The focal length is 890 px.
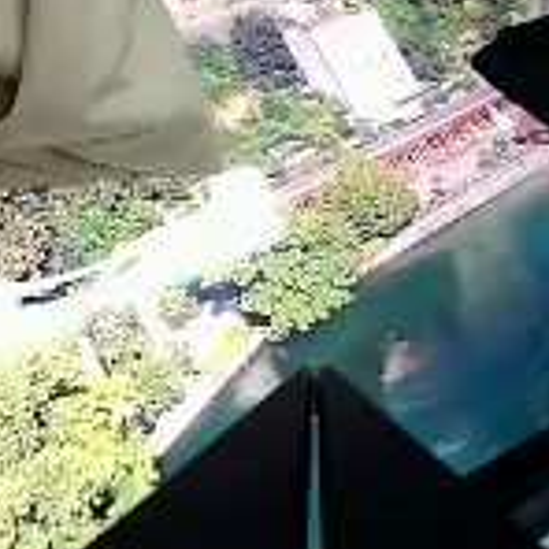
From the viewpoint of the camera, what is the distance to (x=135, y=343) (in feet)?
1.802

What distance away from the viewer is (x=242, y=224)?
0.603 metres

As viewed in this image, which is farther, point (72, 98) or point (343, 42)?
point (343, 42)

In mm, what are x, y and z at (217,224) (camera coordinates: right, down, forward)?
(-38, -34, 598)

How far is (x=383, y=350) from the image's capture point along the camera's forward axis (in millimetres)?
598

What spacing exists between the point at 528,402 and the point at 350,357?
133 mm

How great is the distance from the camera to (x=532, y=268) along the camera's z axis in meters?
0.661

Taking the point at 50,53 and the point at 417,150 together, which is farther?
the point at 417,150

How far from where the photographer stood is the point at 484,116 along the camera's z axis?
0.704 metres

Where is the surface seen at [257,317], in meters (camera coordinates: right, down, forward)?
(-0.011, 0.028, 0.580)

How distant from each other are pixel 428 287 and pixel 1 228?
0.289m

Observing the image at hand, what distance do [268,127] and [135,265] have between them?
148 mm

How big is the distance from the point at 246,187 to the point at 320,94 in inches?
4.09

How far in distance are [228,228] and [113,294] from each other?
3.62 inches

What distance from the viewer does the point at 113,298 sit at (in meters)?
0.556

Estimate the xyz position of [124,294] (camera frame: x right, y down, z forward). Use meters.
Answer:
(-0.094, 0.013, 0.560)

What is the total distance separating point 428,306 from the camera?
622 millimetres

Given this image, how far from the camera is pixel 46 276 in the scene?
0.549 m

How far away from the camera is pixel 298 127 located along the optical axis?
0.647 m

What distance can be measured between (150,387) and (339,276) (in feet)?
0.502
